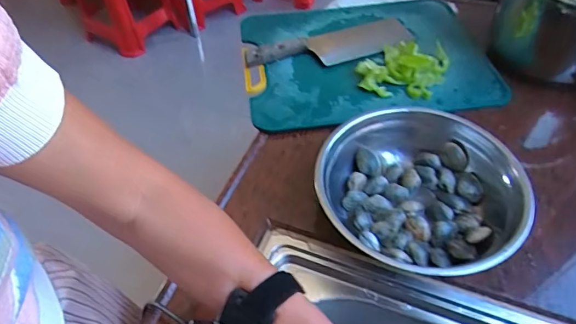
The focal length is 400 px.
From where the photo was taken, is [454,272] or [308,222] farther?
[308,222]

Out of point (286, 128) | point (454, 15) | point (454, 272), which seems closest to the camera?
point (454, 272)

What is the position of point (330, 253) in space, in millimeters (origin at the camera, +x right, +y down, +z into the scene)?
(49, 106, 472)

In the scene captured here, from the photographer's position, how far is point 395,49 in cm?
65.5

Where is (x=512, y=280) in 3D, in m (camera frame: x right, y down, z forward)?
(0.242, 0.129, 0.437)

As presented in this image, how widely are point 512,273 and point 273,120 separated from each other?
0.357 meters

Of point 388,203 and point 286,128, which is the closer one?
point 388,203

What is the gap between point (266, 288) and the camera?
0.940 feet

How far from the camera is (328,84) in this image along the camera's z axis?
0.642 m

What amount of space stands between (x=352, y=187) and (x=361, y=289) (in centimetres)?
12.2

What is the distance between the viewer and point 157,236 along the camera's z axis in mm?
289

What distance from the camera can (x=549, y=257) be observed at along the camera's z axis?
0.445 metres

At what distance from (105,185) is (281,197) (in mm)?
279

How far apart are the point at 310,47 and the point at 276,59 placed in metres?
0.064

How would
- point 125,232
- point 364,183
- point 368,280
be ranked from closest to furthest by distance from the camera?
point 125,232 → point 368,280 → point 364,183

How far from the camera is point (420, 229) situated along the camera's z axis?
459 mm

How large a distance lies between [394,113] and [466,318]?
0.251 meters

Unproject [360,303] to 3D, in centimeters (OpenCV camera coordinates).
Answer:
(8.4, 16.3, 46.3)

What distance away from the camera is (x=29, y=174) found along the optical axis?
247 mm

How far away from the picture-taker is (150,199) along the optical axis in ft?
0.946

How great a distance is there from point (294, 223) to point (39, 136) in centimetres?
33.0

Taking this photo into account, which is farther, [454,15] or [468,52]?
[454,15]

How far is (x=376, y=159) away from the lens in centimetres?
52.1
